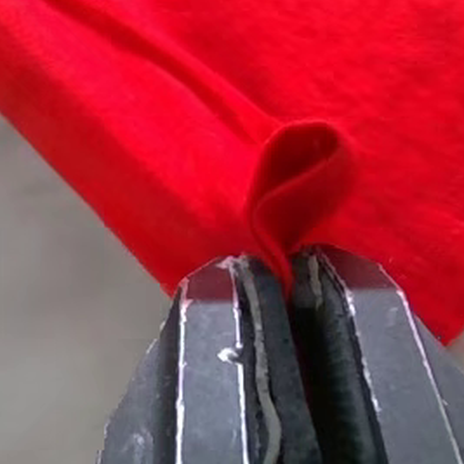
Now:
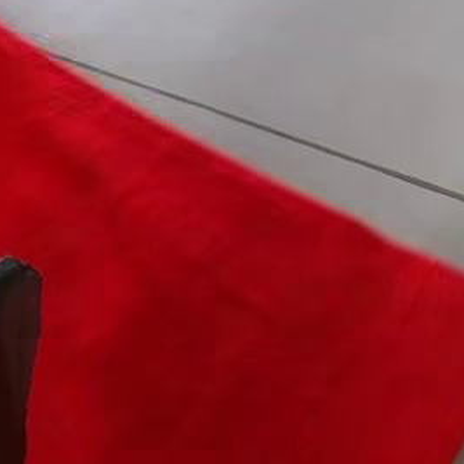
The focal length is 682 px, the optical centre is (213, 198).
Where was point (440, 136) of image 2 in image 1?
out of view
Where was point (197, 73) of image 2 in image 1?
out of view
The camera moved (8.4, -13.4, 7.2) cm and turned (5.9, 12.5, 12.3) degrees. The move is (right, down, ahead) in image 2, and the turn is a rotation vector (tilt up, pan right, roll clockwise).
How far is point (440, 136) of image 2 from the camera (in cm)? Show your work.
Same point in image 1: out of view, so can't triangulate
Depth by eye ~ 13.6 cm
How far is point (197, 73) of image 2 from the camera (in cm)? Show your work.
Same point in image 1: out of view, so can't triangulate
Depth by eye ~ 15.2 cm
